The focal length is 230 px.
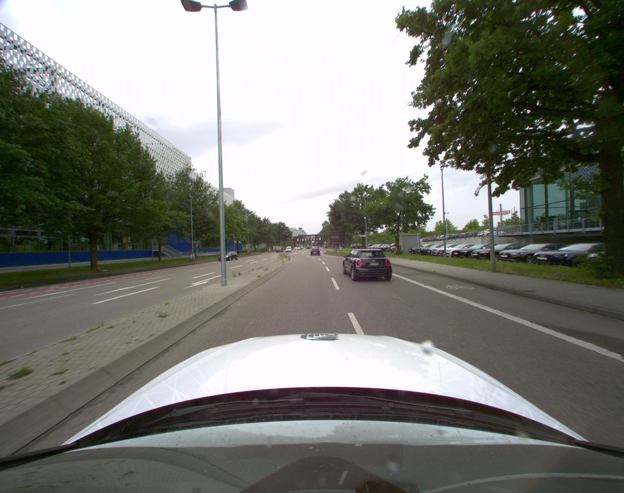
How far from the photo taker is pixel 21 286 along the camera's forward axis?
50.3ft

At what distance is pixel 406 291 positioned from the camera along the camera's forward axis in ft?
25.0

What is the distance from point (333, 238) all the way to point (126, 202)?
35994 millimetres

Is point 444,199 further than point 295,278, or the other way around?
point 444,199

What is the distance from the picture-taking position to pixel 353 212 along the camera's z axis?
43.7m

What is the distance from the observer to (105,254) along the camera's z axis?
135ft

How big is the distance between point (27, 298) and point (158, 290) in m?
5.65

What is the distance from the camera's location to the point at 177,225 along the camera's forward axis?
34.3 meters

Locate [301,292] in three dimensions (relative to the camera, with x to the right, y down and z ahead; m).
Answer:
(-0.48, 1.52, 7.64)

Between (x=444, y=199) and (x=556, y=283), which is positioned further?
(x=444, y=199)

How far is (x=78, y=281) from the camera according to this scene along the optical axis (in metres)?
16.8

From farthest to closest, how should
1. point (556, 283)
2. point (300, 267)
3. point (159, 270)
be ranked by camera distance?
point (159, 270) > point (300, 267) > point (556, 283)

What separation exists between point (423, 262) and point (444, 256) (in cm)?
530

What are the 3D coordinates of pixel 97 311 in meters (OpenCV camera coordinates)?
(-5.82, 1.74, 6.21)

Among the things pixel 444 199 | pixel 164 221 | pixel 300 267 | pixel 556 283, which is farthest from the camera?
pixel 164 221

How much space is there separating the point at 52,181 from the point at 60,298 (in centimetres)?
1660

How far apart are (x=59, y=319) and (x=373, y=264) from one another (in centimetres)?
936

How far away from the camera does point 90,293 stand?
10.0 metres

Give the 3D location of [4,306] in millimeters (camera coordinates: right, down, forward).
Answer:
(-11125, 2144, 8325)

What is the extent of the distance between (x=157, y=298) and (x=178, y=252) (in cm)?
5544

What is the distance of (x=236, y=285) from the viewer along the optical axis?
8205 millimetres

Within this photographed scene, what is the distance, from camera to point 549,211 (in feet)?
153

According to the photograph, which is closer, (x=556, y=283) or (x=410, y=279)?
(x=556, y=283)
